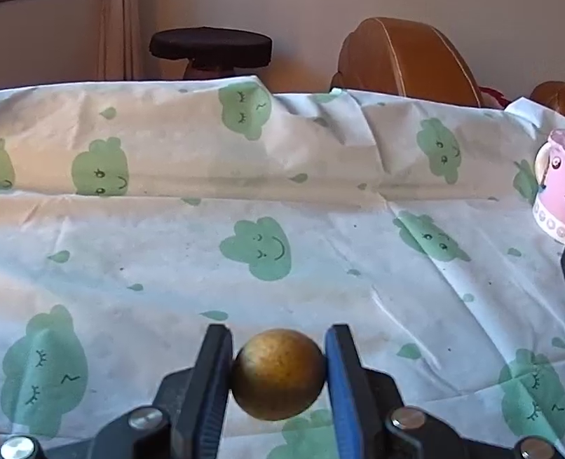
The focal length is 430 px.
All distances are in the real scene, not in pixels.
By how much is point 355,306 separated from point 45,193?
0.754ft

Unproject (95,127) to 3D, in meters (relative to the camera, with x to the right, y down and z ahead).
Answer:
(-0.142, -0.077, 0.298)

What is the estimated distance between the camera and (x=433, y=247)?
0.941 feet

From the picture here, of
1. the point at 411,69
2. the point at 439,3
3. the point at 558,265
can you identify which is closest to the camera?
the point at 558,265

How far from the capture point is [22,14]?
1.316m

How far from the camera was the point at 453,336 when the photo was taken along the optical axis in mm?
217

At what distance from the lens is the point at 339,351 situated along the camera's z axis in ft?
0.343

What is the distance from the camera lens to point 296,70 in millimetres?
2331

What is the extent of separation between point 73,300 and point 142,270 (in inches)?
1.80

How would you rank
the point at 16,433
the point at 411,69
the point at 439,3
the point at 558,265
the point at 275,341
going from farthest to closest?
the point at 439,3
the point at 411,69
the point at 558,265
the point at 16,433
the point at 275,341

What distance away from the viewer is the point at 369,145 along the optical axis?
0.344m

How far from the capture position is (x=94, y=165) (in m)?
0.290

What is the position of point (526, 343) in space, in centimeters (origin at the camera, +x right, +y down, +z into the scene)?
(14.0, 6.5, 21.2)

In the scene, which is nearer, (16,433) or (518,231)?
(16,433)

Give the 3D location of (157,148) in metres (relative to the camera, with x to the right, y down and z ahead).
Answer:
(-0.093, -0.060, 0.305)

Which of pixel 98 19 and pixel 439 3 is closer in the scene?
pixel 98 19

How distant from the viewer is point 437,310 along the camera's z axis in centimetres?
23.3

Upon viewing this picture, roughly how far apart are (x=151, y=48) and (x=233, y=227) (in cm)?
185.1

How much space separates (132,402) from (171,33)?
2.091 m

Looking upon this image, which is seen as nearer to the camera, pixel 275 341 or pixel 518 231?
pixel 275 341

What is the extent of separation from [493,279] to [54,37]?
1.958 m

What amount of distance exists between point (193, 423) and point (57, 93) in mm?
321

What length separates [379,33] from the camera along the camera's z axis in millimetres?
1349
